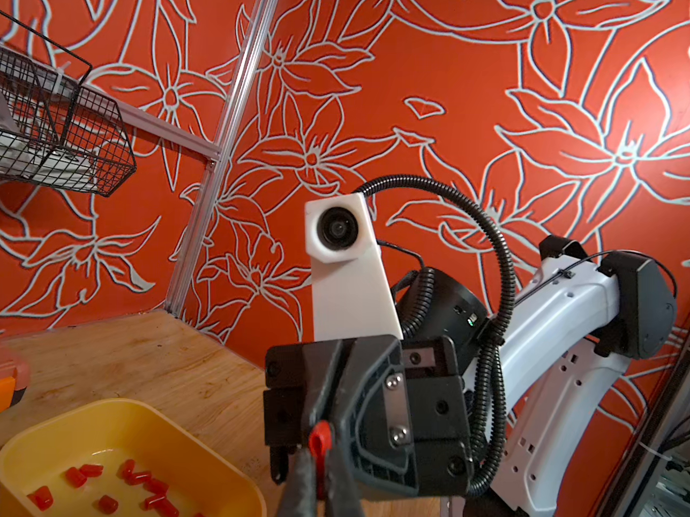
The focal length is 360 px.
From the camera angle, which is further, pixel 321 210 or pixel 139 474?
pixel 139 474

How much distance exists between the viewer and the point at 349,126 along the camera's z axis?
32.55 inches

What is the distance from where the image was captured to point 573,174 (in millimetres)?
719

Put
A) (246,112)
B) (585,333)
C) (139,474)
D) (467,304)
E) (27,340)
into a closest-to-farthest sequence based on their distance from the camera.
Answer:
(467,304) → (585,333) → (139,474) → (27,340) → (246,112)

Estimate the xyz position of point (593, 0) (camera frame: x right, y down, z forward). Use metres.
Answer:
(0.460, -0.453, 0.716)

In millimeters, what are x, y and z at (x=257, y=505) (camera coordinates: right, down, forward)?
(-95, 248, 378)

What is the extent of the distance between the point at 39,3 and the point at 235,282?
0.602m

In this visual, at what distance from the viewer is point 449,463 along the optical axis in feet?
0.576

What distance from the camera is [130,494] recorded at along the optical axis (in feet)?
1.266

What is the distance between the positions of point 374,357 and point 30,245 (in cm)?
66.9

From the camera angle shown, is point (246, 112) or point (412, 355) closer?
point (412, 355)

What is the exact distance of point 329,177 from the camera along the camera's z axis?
2.754 ft

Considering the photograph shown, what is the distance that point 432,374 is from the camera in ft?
0.633

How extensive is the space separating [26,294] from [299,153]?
1.957ft

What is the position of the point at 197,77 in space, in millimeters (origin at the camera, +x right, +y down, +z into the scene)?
(-321, -368, 762)

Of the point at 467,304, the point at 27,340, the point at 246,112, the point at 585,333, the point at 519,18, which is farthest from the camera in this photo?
the point at 246,112

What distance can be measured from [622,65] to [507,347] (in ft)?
2.150

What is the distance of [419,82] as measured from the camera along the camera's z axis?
0.787 metres

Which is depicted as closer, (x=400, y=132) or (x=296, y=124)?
(x=400, y=132)

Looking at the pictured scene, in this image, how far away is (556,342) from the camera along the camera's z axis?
352mm

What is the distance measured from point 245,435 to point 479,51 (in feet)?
2.670

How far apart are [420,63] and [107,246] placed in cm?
74.6

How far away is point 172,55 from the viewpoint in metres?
0.685
